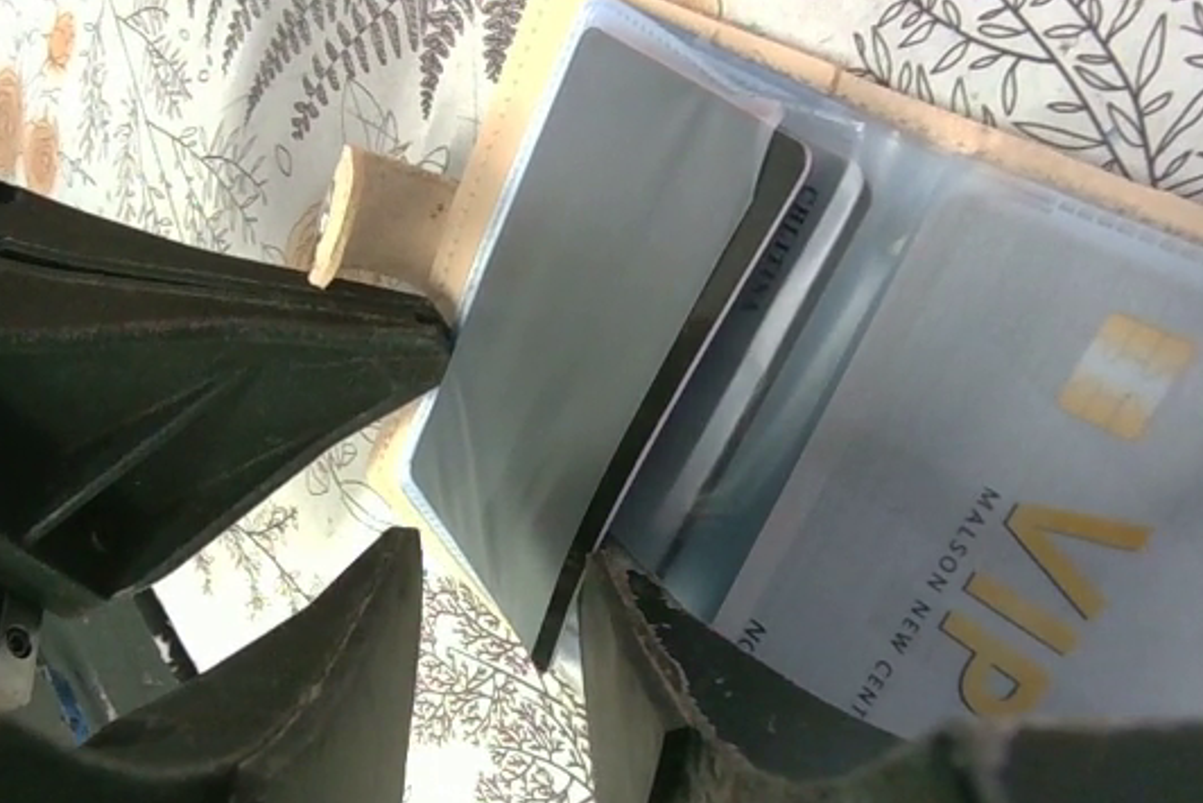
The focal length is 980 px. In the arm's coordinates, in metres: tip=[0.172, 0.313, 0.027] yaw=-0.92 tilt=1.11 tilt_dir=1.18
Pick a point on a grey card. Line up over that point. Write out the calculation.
Grey card: at (598, 308)
Going straight down, the gripper lands at: (548, 548)
Gap right in the image ~ 0.011 m
Gap up in the image ~ 0.037 m
Image right, in the arm's axes = (cos(yaw), sin(yaw)) = (cos(-0.92), sin(-0.92)) = (0.606, -0.796)
Image up, in the arm's axes = (-sin(yaw), cos(yaw)) = (0.796, 0.606)
Move = gap right * image right + gap up * image up = 0.011 * (0.606, -0.796) + 0.037 * (0.796, 0.606) = (0.036, 0.014) m
Target = tip + move = (0.172, 0.313) + (0.036, 0.014) = (0.208, 0.327) m
Distance to move = sqrt(0.036**2 + 0.014**2) = 0.039 m
Lined up before moving (within 0.02 m)? 0.039 >= 0.02, so no
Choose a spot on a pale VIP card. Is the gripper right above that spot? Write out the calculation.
Pale VIP card: at (1072, 537)
Going straight down, the gripper lands at: (548, 548)
Gap right in the image ~ 0.075 m
Gap up in the image ~ 0.007 m
Image right, in the arm's axes = (cos(yaw), sin(yaw)) = (cos(-0.92), sin(-0.92)) = (0.606, -0.796)
Image up, in the arm's axes = (-sin(yaw), cos(yaw)) = (0.796, 0.606)
Move = gap right * image right + gap up * image up = 0.075 * (0.606, -0.796) + 0.007 * (0.796, 0.606) = (0.051, -0.055) m
Target = tip + move = (0.172, 0.313) + (0.051, -0.055) = (0.223, 0.258) m
Distance to move = sqrt(0.051**2 + (-0.055)**2) = 0.075 m
Lined up (within 0.02 m)? 0.075 >= 0.02, so no
